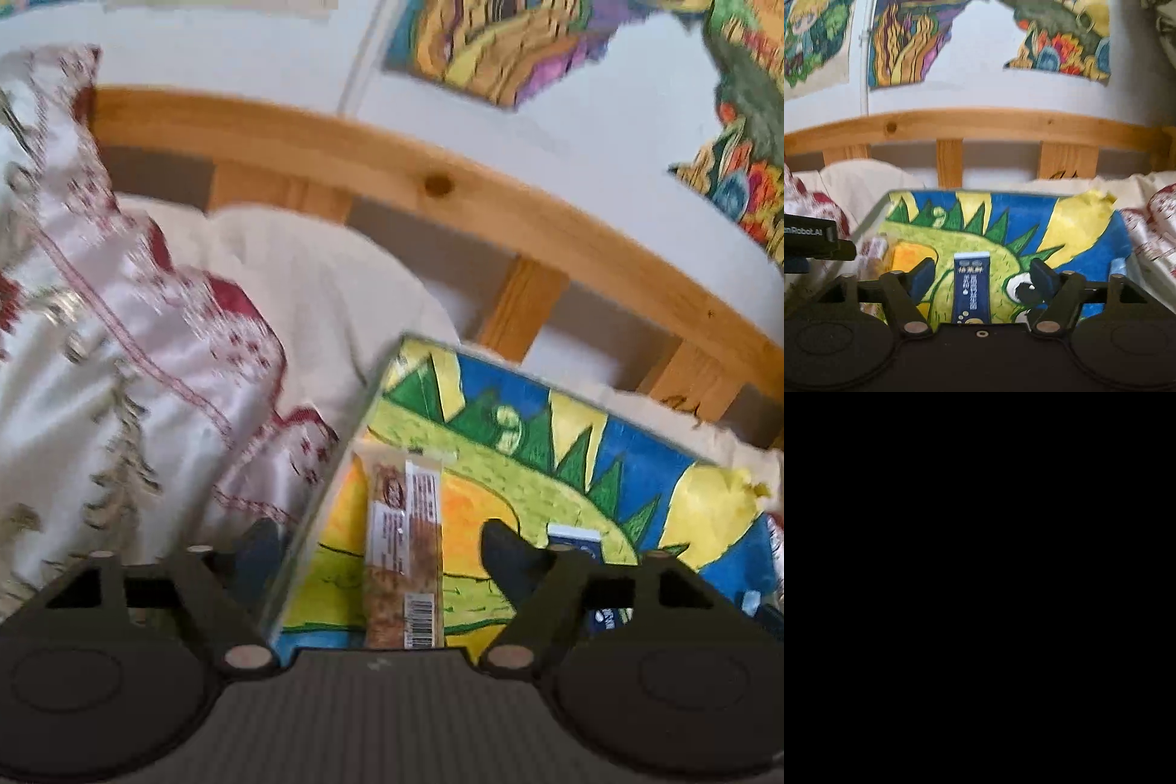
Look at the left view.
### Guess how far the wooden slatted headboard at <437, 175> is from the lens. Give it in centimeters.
31.6 cm.

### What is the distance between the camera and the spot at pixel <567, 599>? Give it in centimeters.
7.2 cm.

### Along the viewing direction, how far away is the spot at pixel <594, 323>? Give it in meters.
0.398 m.

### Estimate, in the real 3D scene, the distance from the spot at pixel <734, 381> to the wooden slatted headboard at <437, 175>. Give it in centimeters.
38.1 cm.

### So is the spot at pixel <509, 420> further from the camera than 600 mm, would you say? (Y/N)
N.

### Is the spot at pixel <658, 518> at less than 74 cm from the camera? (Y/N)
Y.

